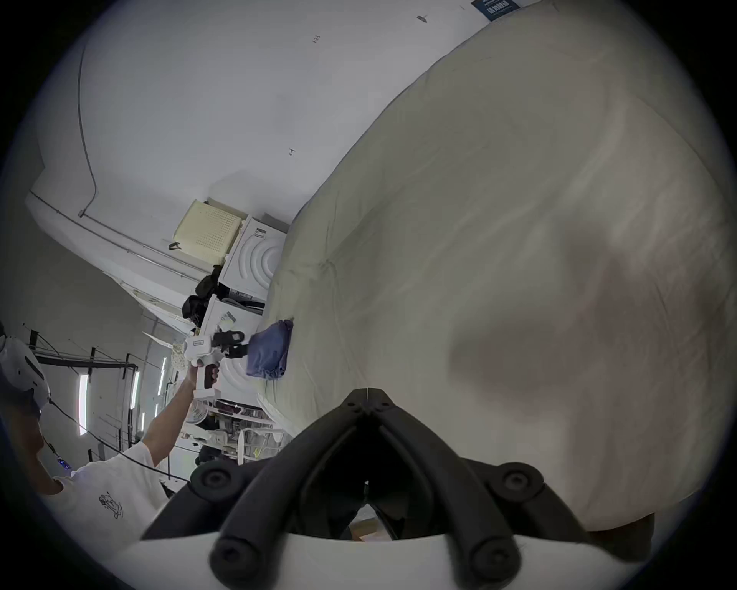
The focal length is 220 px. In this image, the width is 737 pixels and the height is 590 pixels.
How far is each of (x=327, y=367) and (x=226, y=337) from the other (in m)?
0.410

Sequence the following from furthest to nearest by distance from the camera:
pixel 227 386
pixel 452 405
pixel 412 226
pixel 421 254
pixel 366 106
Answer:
1. pixel 227 386
2. pixel 366 106
3. pixel 412 226
4. pixel 421 254
5. pixel 452 405

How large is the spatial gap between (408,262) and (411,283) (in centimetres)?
2.9

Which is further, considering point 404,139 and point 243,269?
point 243,269

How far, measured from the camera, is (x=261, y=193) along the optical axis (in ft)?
4.303

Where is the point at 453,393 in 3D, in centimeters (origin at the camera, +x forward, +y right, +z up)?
(15.3, 6.7, -7.8)

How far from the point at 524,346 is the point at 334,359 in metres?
0.259

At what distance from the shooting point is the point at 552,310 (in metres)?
0.112

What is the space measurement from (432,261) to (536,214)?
0.367 ft

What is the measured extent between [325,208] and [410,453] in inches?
30.69

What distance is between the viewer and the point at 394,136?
1.485ft

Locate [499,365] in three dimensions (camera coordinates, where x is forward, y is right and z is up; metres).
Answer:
(0.132, 0.093, -0.049)

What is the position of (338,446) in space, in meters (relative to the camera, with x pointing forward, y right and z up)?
(0.065, -0.011, -0.053)

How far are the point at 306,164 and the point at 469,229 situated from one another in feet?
4.067

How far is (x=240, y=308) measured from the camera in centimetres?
117.9

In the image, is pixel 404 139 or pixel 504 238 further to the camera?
pixel 404 139

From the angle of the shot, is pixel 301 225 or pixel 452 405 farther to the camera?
pixel 301 225

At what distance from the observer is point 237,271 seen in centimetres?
121.9

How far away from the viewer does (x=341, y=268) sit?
1.303 ft

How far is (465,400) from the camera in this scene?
0.467 feet

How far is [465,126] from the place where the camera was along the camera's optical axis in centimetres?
23.1

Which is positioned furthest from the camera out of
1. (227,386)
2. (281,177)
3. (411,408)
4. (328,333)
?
(281,177)

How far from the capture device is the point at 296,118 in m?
0.830
